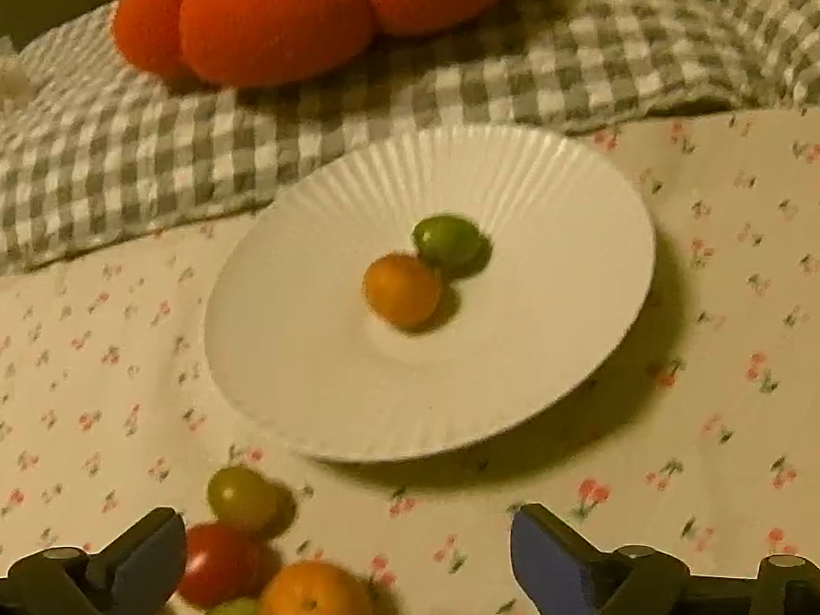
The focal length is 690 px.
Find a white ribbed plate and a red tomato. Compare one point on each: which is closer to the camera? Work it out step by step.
White ribbed plate: pixel (300, 354), depth: about 32.7 cm
Red tomato: pixel (223, 559), depth: about 25.8 cm
Comparison: 25.8 < 32.7
Answer: red tomato
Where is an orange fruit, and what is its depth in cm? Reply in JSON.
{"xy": [315, 612], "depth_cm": 22.2}
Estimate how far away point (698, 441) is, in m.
0.245
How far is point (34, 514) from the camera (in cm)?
34.3
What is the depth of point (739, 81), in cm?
33.6
